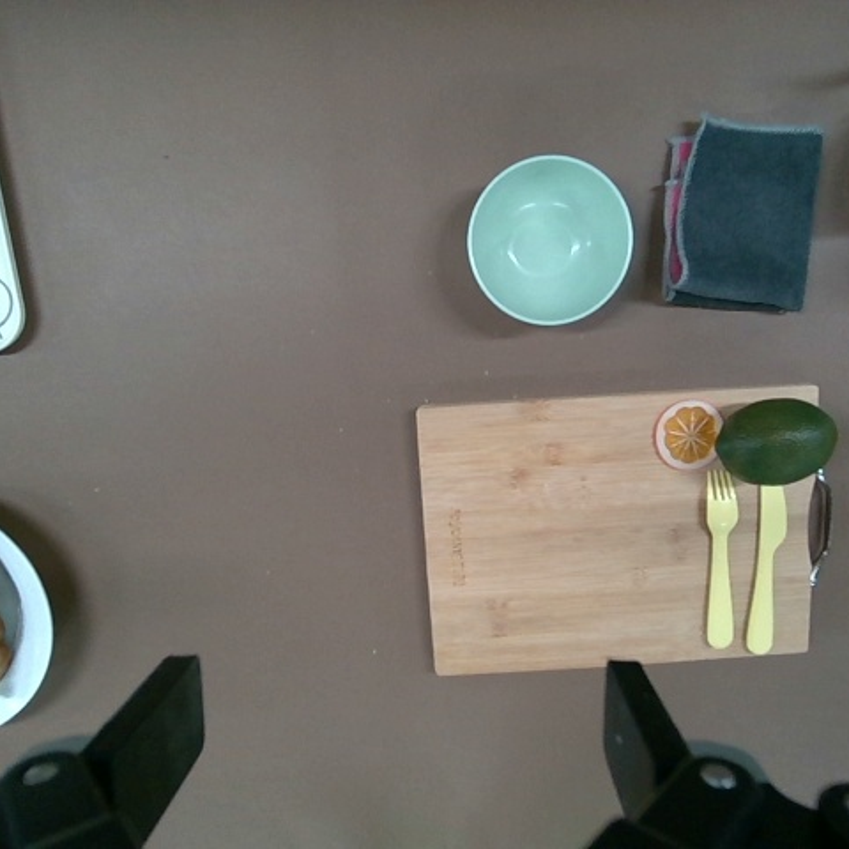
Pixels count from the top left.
**Question:** How wide do my fingers need to spread to hold the green bowl at (550, 221)? (in cm) Number only.
**Answer:** 12

**Question:** Give your best guess for how wide the grey cloth at (743, 186) is. (in cm) Number only.
**Answer:** 12

**Question:** Find the distance between the green bowl at (550, 221) and the camera. (in cm) Number only.
**Answer:** 53

**Question:** Checking: how far is the cutting board at (566, 540) from my camera right now? (in cm) Number only.
**Answer:** 58

